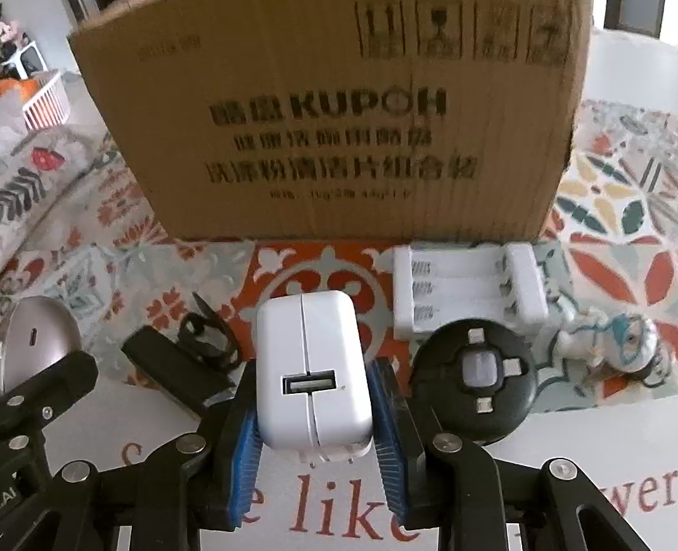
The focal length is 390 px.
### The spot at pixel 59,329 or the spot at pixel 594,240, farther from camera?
In this photo, of the spot at pixel 59,329 and the spot at pixel 594,240, the more distant one is the spot at pixel 594,240.

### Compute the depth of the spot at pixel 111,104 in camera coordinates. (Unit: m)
The spot at pixel 111,104 is at a depth of 0.155 m.

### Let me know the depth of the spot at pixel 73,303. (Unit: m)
The range from the camera to the spot at pixel 73,303 is 0.228 m.

